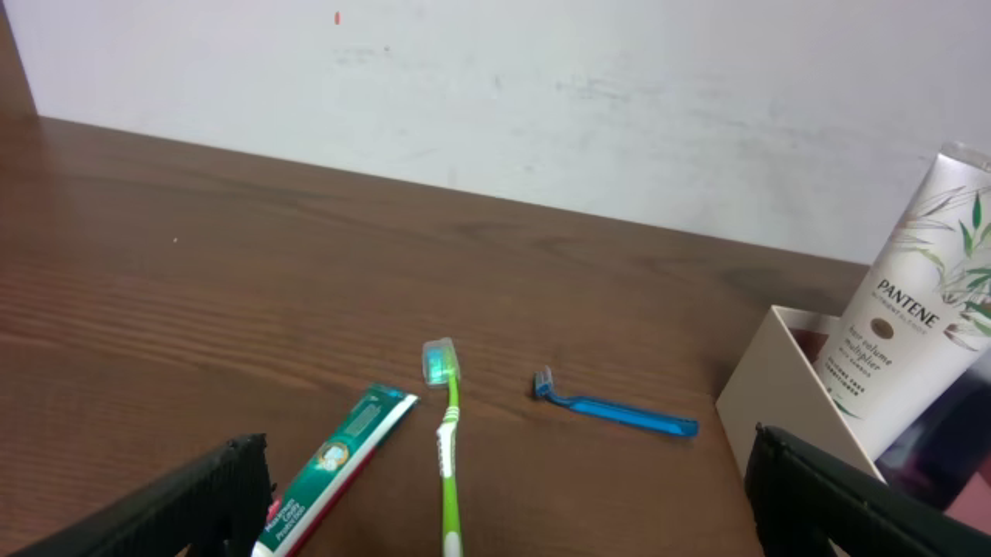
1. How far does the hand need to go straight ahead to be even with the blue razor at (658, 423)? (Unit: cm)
It's 18.4 cm.
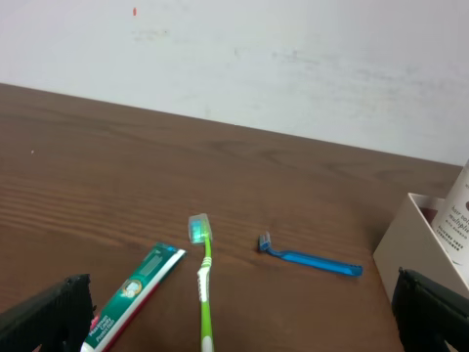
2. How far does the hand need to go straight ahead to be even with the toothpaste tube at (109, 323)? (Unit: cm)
It's 8.7 cm.
